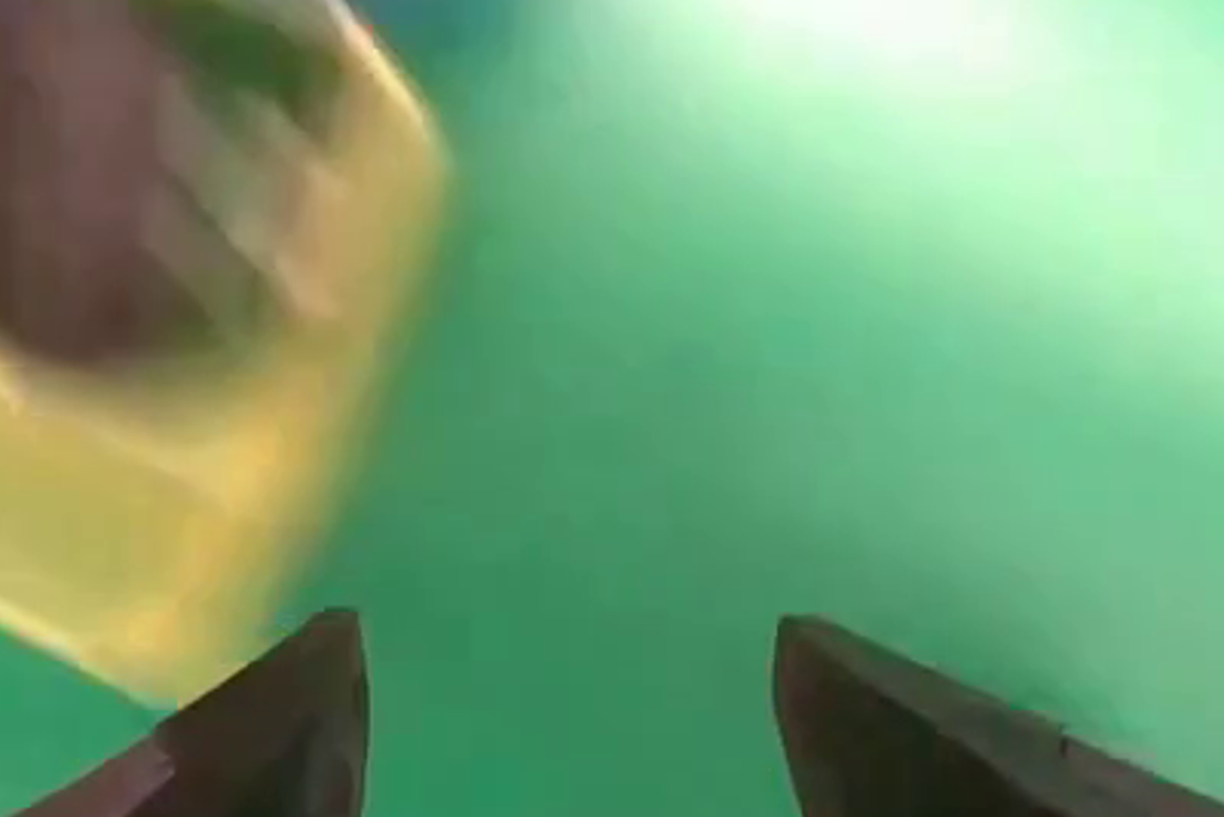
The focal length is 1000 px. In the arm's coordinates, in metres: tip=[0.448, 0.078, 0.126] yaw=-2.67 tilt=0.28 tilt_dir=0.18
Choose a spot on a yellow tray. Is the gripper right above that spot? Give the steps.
Yellow tray: pixel (93, 506)
Where the gripper would land: (675, 419)
Offset right in the image ≈ -0.130 m
Offset up in the image ≈ -0.022 m
Image right, in the arm's axes = (cos(yaw), sin(yaw)) = (cos(-2.67), sin(-2.67)) = (-0.891, -0.454)
Image up, in the arm's axes = (-sin(yaw), cos(yaw)) = (0.454, -0.891)
Move = offset right * image right + offset up * image up = -0.130 * (-0.891, -0.454) + (-0.022) * (0.454, -0.891) = (0.106, 0.079) m
New position = tip + move = (0.448, 0.078) + (0.106, 0.079) = (0.554, 0.157) m
Length of the move = sqrt(0.106^2 + 0.079^2) = 0.132 m
Lined up (within 0.02 m)? 0.132 >= 0.02, so no
